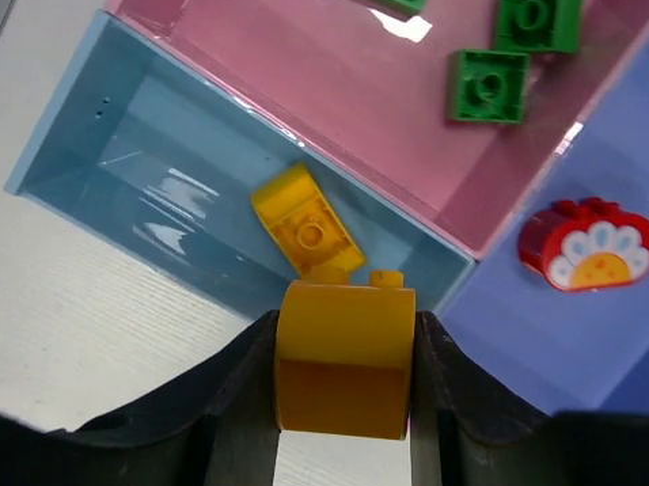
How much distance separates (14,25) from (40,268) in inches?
4.57

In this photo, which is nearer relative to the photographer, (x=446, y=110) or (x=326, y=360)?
(x=326, y=360)

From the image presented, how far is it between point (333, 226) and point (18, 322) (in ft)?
0.581

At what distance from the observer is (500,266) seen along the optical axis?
11.40 inches

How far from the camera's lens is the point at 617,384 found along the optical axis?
31.2 cm

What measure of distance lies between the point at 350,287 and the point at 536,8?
0.182 m

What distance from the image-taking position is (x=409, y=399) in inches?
4.73

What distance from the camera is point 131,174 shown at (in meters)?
0.269

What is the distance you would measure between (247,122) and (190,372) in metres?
0.185

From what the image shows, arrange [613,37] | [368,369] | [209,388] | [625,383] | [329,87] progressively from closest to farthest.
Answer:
[209,388], [368,369], [613,37], [329,87], [625,383]

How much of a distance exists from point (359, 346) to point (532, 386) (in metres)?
0.234

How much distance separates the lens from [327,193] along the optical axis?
27.2 centimetres

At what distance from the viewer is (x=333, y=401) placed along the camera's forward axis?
122 millimetres

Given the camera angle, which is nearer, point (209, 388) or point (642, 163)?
point (209, 388)

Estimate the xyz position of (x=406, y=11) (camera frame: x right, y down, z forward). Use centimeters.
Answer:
(3.8, -10.6, 24.3)

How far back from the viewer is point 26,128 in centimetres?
26.5

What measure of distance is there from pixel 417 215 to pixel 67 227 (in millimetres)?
180

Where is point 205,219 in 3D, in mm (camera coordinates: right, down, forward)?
(-60, -12, 276)

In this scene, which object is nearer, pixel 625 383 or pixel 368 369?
pixel 368 369

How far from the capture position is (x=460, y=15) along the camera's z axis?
0.837 ft

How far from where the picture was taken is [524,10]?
0.779 feet

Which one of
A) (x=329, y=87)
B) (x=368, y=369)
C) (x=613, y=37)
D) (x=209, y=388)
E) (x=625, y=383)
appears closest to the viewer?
(x=209, y=388)

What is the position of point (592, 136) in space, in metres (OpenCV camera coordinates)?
(0.142, -0.056, 0.272)
